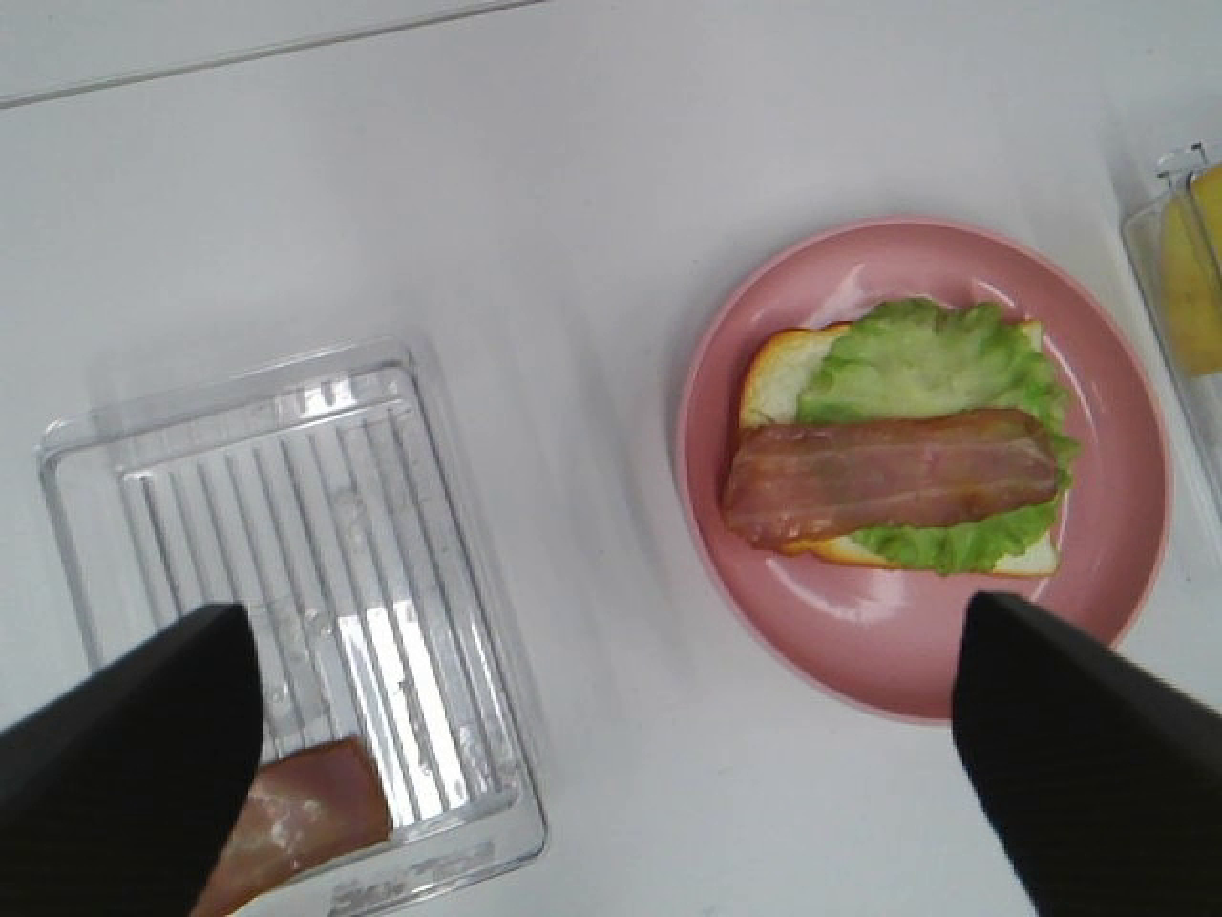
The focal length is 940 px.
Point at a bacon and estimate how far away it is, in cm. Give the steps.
Pixel: (808, 482)
Edge pixels: (724, 490), (1053, 462)
Size in the image = √((1053 - 724)² + (490 - 462)²) = 330 px
True size ≈ 13.5 cm
Distance = focal length · true size / size in the image = 940 · 13.5 / 330 = 38.5 cm
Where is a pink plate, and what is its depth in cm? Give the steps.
Pixel: (867, 631)
Edge pixels: (704, 556), (1135, 361)
Size in the image = √((1135 - 704)² + (556 - 361)²) = 473 px
True size ≈ 20.1 cm
Distance = focal length · true size / size in the image = 940 · 20.1 / 473 = 39.9 cm
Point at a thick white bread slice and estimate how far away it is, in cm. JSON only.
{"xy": [791, 354], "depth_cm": 39.3}
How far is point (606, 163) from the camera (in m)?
0.420
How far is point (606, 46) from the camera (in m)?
0.427
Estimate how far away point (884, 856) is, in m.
0.394
